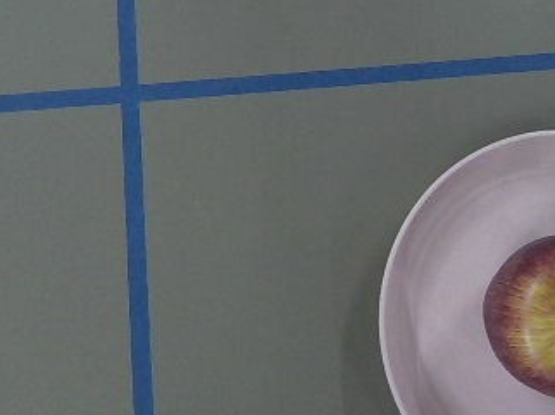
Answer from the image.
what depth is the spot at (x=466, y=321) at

0.423 m.

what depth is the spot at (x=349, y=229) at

0.438 m.

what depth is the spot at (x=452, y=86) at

0.442 m.

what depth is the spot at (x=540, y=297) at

0.359 m.

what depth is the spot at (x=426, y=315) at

0.424 m.

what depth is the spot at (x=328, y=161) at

0.442 m.

